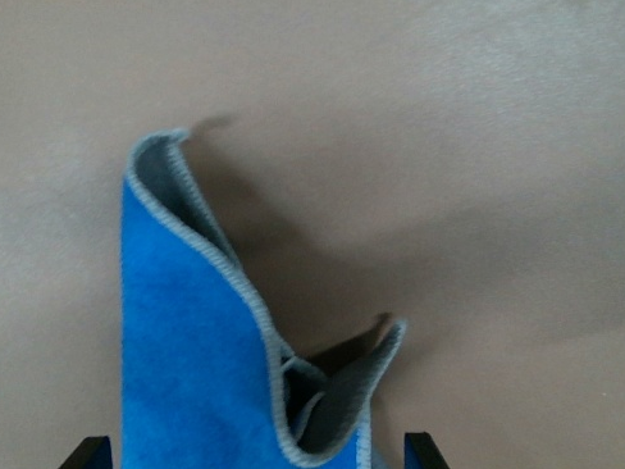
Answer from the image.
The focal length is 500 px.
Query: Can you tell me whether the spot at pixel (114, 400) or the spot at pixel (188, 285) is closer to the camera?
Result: the spot at pixel (188, 285)
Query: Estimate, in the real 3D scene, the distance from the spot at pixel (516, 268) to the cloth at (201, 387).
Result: about 14.0 cm
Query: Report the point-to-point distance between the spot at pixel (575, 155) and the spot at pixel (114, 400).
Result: about 24.3 cm
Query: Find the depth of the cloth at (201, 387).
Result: about 19.9 cm
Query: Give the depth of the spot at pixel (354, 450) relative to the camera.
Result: about 21.4 cm
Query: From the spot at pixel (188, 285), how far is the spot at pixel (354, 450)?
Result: about 10.3 cm
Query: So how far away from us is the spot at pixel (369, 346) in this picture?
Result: about 22.5 cm
